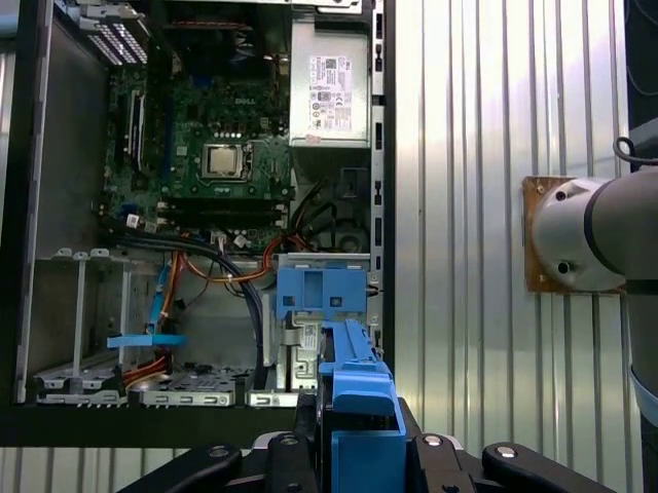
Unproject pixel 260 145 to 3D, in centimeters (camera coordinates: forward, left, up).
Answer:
(53.2, 9.0, 13.9)

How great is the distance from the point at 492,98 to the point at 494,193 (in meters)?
0.137

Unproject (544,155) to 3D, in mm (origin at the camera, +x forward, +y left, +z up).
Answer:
(563, -300, 134)

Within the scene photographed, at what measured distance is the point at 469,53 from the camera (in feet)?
1.883

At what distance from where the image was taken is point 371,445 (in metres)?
0.112

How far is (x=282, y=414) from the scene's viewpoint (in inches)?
14.13

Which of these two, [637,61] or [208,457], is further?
[637,61]

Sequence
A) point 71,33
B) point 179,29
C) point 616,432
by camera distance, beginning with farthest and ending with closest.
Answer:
1. point 616,432
2. point 71,33
3. point 179,29

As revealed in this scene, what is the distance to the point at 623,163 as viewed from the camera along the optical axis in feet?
1.856

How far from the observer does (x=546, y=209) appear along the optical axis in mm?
523

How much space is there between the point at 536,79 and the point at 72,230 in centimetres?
63.8

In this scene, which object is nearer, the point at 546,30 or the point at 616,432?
the point at 616,432

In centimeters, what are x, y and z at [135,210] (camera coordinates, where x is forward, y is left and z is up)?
(52.0, 25.0, 5.4)

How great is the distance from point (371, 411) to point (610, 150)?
0.622 m

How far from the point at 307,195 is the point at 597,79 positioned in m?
0.452

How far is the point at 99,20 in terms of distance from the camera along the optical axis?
1.413ft

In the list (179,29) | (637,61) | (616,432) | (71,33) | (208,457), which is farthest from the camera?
(637,61)

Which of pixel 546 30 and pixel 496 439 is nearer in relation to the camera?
pixel 496 439

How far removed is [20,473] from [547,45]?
91.8 centimetres

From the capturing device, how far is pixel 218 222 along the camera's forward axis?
51.8cm

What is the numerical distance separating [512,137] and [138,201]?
0.514 metres

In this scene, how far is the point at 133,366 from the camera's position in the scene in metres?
0.389

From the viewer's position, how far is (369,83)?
397 millimetres
